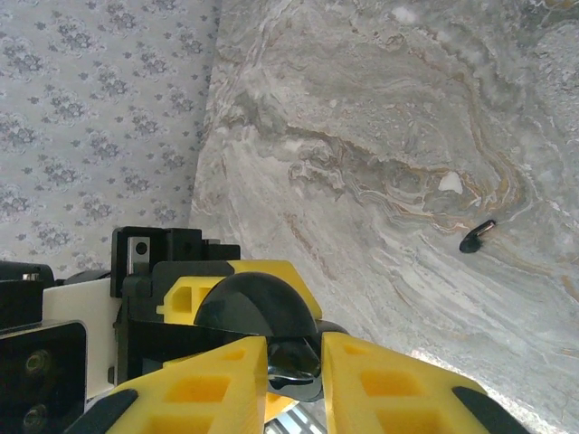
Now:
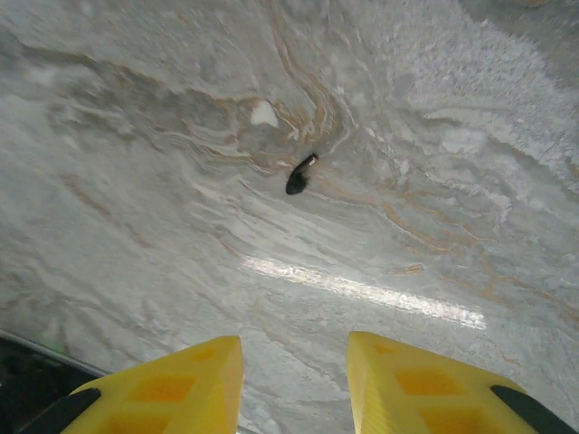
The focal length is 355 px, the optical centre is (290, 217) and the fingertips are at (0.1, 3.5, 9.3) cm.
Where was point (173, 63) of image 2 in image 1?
[384, 140]
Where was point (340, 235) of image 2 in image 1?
[509, 301]
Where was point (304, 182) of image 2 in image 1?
[479, 244]
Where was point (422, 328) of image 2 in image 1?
out of view
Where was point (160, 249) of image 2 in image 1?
[341, 282]
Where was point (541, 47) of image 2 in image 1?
out of view
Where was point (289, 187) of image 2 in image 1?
[464, 247]
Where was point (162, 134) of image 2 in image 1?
[364, 191]
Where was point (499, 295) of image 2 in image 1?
out of view
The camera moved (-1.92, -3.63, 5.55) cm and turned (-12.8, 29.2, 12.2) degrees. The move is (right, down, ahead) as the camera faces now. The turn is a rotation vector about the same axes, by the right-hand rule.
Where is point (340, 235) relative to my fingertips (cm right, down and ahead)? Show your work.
Match in image 1: (509, 301)
Lens distortion: small
Corrected for the turn = (509, 301) rotated by (12.8, -29.2, -12.2) degrees = (307, 190)
Shift in y = 190 − 235 = -45 px
Pixels from centre = 190 − 217 = -27 px
Depth = (focal length × move down − pixels from centre × move ahead) ÷ shift = (355 × (-3.63) − (-27) × 5.55) ÷ (-45) = (-1288.65 − (-149.85)) ÷ (-45) = -1138.8 ÷ (-45) = 25.3 cm
Right of the camera = (x − centre x) × depth ÷ focal length = (340 − 290) × 25.3 ÷ 355 = 3.6 cm
Down from the camera = (y − centre y) × depth ÷ focal length = (235 − 217) × 25.3 ÷ 355 = 1.3 cm
Offset = (right, down, depth) − fingertips = (3.6, 1.3, 25.3) − (0.1, 3.5, 9.3) = (3.5, -2.2, 16.0) cm
Would the fingertips close on that exact spot? no
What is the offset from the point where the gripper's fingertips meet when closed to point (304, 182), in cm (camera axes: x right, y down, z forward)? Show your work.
Match in image 1: (479, 244)
Lens distortion: small
Corrected for the turn = (479, 244) rotated by (12.8, -29.2, -12.2) degrees = (278, 146)
Shift in y = 146 − 182 = -36 px
Pixels from centre = 146 − 217 = -71 px
Depth = (focal length × move down − pixels from centre × move ahead) ÷ shift = (355 × (-3.63) − (-71) × 5.55) ÷ (-36) = (-1288.65 − (-394.05)) ÷ (-36) = -894.6 ÷ (-36) = 24.9 cm
Right of the camera = (x − centre x) × depth ÷ focal length = (304 − 290) × 24.9 ÷ 355 = 1.0 cm
Down from the camera = (y − centre y) × depth ÷ focal length = (182 − 217) × 24.9 ÷ 355 = -2.5 cm
Offset = (right, down, depth) − fingertips = (1.0, -2.5, 24.9) − (0.1, 3.5, 9.3) = (0.9, -6.0, 15.6) cm
Would the fingertips close on that exact spot? no
